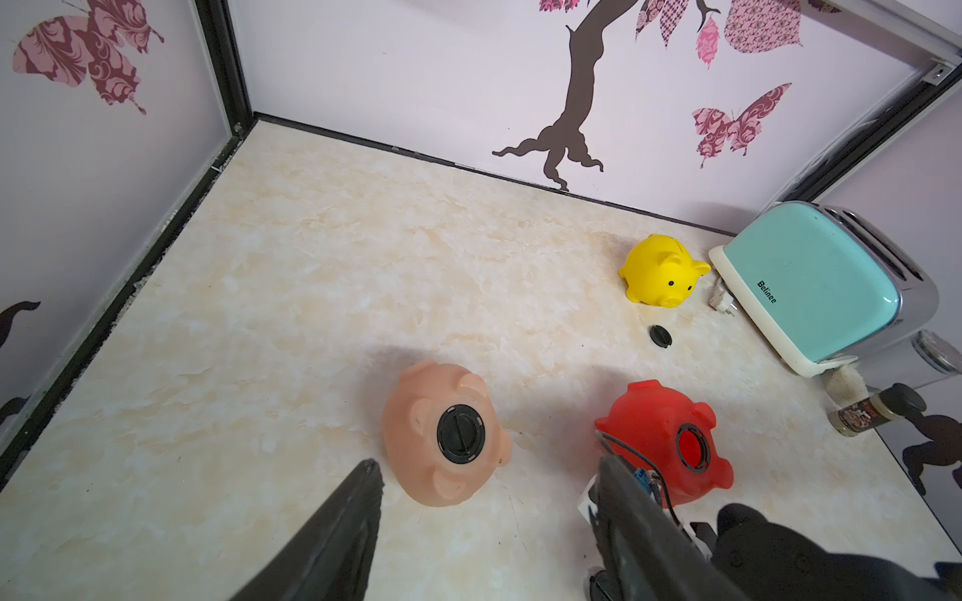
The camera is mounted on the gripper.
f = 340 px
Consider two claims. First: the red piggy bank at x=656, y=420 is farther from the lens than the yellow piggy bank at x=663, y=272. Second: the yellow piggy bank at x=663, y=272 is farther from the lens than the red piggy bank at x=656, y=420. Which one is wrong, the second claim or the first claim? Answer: the first claim
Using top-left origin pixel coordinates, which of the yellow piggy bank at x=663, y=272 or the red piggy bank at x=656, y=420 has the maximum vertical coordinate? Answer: the red piggy bank
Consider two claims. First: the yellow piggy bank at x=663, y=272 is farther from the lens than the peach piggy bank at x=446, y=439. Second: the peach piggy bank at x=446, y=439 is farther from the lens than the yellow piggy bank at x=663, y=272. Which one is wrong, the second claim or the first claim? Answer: the second claim
